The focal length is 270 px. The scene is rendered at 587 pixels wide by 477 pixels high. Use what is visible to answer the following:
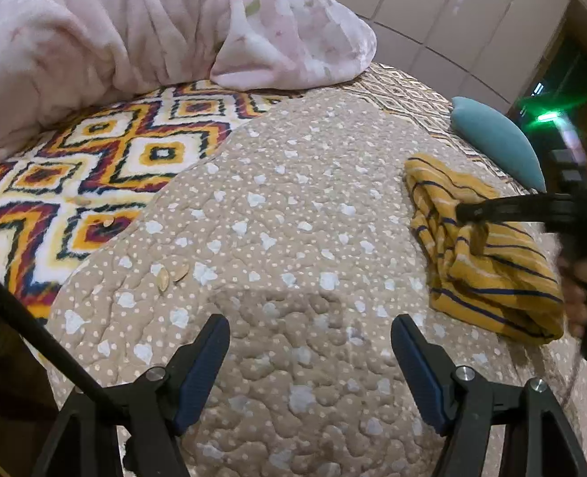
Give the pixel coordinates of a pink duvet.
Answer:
(136, 27)

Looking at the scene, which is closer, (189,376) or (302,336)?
(189,376)

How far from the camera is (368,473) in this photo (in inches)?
4.50

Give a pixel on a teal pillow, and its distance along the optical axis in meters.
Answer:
[497, 143], 0.640 meters

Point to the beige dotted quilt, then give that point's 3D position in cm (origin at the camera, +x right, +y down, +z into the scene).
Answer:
(292,214), at (-0.1, -2.2, 24.6)

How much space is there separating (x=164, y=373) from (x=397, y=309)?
19.3cm

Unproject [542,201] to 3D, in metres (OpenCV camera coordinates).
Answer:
(0.160, -0.025, 0.121)

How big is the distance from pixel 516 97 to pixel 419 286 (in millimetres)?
2306

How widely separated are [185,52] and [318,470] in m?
0.515

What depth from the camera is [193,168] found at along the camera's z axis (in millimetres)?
249

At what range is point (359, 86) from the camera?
2.309 ft

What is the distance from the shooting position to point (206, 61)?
387 millimetres

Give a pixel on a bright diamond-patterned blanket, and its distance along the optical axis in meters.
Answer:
[92,178], 0.213 meters

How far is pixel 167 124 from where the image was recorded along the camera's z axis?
298 mm

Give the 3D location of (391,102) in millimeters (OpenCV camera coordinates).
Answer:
(275, -393, 682)

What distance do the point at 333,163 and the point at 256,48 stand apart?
0.237 meters

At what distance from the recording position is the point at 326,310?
0.627 ft

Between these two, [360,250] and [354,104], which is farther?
[354,104]

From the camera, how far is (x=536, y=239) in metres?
0.422

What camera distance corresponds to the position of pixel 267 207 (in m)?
0.245

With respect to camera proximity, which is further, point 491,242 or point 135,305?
point 491,242
